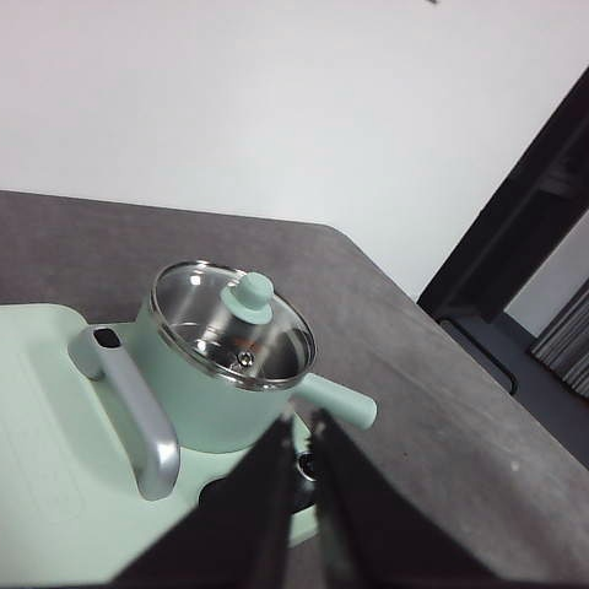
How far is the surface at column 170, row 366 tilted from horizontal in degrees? about 89 degrees
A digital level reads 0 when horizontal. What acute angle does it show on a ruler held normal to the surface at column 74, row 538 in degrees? about 87 degrees
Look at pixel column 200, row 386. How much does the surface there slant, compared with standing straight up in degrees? about 2 degrees
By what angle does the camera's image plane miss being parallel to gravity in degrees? about 27 degrees
